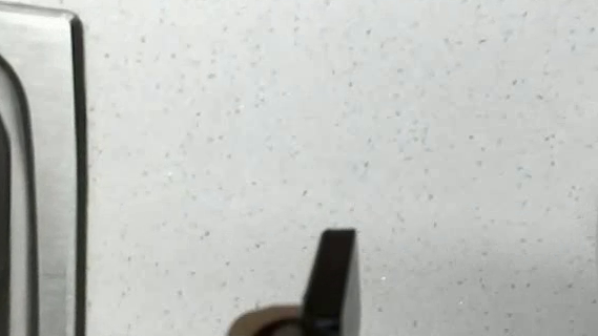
The distance from the camera to the spot at (285, 5) is 438 millimetres.
Looking through the camera, the spot at (517, 43) is about 410 millimetres away.
Weighing the spot at (486, 98) against the spot at (12, 114) for camera distance, the nearer is the spot at (486, 98).
The camera is separated from the spot at (428, 320) by 444 millimetres.
The distance between the lens and the spot at (276, 91) is 446 millimetres.
Seen from the camera, the spot at (400, 163) lies at a depth of 434 millimetres.
